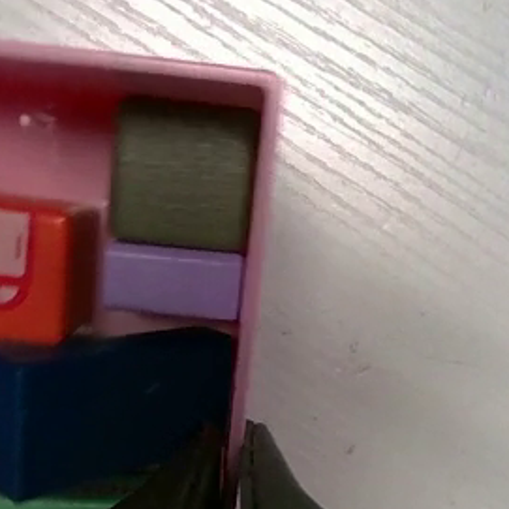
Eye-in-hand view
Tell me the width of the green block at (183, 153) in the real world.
approx. 0.027 m

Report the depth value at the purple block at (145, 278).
approx. 0.150 m

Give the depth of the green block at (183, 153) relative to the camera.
approx. 0.144 m

